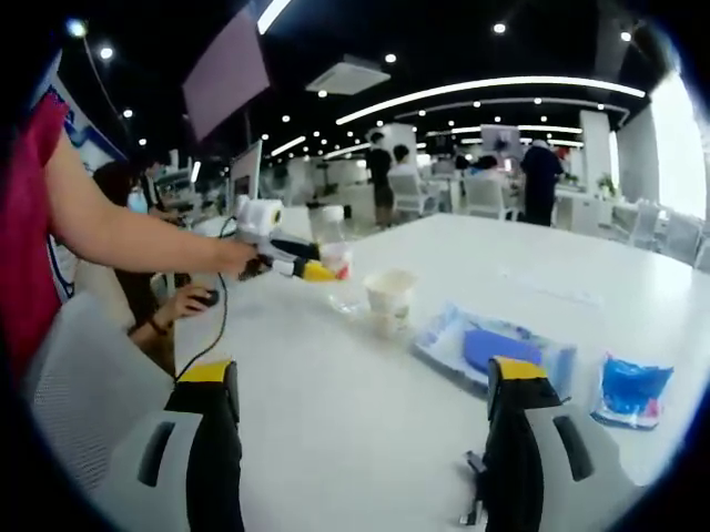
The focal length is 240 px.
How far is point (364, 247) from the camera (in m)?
0.73
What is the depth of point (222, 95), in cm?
53.7
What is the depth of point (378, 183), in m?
3.56
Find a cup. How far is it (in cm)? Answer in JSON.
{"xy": [388, 313], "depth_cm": 29.9}
